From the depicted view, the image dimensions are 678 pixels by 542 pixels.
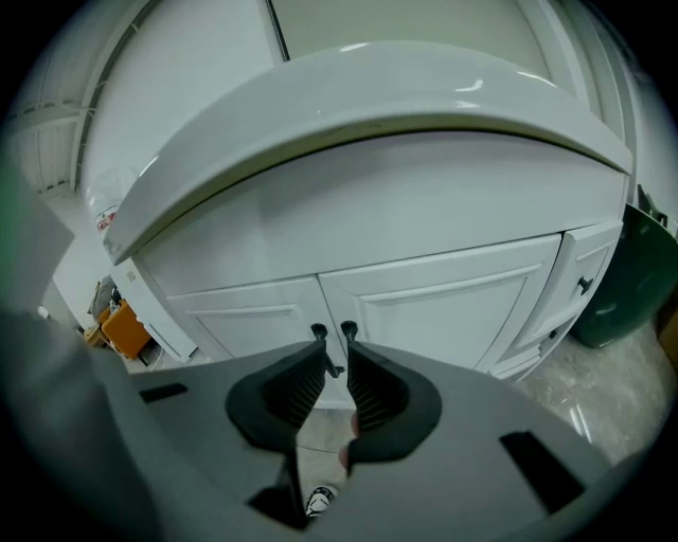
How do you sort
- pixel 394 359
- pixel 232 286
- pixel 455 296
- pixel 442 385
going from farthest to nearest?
pixel 232 286 > pixel 455 296 > pixel 394 359 > pixel 442 385

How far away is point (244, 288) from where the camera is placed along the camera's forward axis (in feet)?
0.51

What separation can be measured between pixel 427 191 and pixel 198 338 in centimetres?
42.2

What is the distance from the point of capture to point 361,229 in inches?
4.38

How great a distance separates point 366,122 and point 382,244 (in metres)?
0.08

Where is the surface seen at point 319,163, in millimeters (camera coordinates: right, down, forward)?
(-12, -63, 89)

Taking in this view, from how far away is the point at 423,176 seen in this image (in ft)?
0.29

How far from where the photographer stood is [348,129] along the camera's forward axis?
6.6 cm

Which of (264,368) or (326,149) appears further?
(326,149)

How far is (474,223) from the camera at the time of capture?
0.10 m

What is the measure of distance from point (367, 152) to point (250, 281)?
0.15 m

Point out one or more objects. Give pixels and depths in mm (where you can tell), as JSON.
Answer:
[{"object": "white sink cabinet", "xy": [455, 301], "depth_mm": 139}, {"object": "dark green bin", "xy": [634, 281]}]

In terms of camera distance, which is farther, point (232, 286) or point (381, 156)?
point (232, 286)

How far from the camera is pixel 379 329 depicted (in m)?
0.17

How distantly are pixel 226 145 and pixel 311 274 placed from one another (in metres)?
0.11

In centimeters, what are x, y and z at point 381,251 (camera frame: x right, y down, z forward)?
(3.3, -1.0, 11.9)

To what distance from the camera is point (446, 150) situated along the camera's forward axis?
77 millimetres

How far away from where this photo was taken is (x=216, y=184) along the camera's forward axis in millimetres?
86
